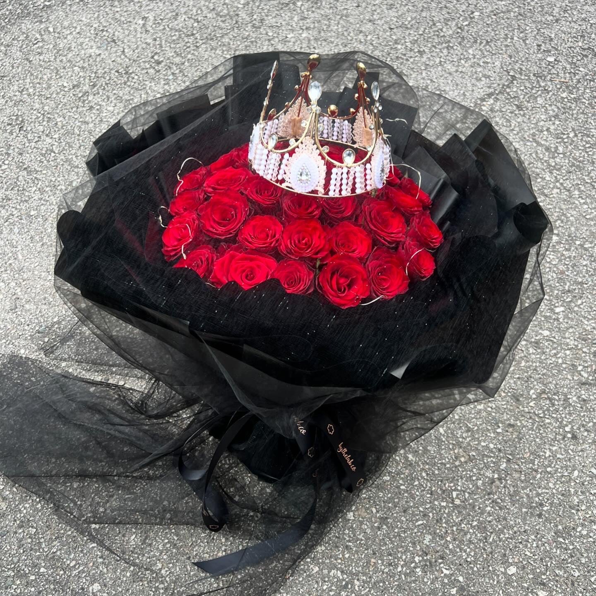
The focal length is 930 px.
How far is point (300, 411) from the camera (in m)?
0.969
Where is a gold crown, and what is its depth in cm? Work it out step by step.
Position in the image: (314, 139)
Edge pixels: (252, 132), (390, 149)
Size in the image = √((390 - 252)² + (149 - 132)²) = 139 px
Real size ≈ 14.9 cm
Depth = focal length × real size / size in the image = 930 × 14.9 / 139 = 99.7 cm
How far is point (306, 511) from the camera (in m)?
1.122
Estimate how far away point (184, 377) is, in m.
1.038
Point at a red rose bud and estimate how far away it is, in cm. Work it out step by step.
Position in the image: (344, 281)
Edge pixels: (330, 260), (358, 304)
Size in the image = √((358 - 330)² + (304 - 260)²) = 52 px
Real size ≈ 5.4 cm
Depth = focal length × real size / size in the image = 930 × 5.4 / 52 = 96.6 cm
